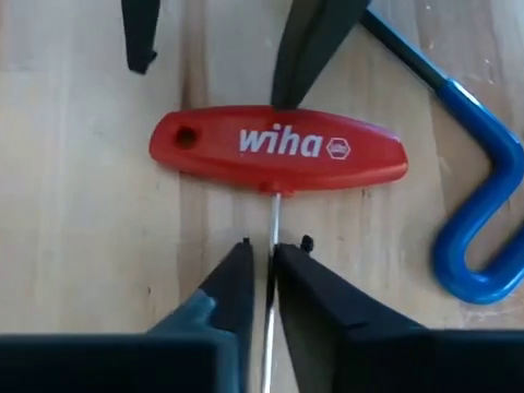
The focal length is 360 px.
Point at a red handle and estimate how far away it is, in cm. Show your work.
Pixel: (263, 149)
Edge pixels: (151, 137), (406, 162)
Apparent size = sqrt((406 - 151)^2 + (162 - 137)^2) = 256 px
Actual size ≈ 6.8 cm
Distance from the camera = focal length * actual size / apparent size = 360 * 6.8 / 256 = 9.6 cm
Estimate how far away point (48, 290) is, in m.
0.09
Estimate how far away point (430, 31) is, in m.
0.11
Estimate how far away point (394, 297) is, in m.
0.10
